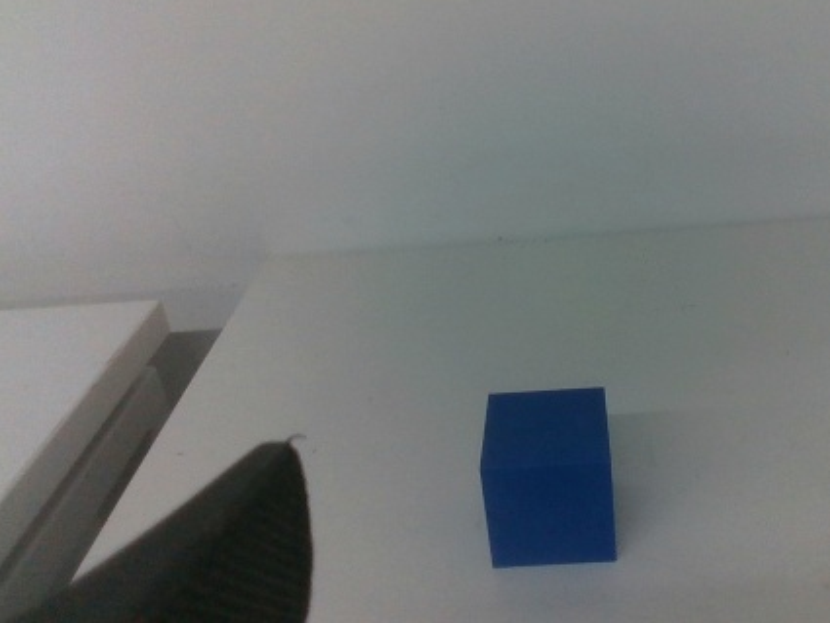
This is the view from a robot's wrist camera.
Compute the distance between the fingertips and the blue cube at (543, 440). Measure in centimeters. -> 23.3 cm.
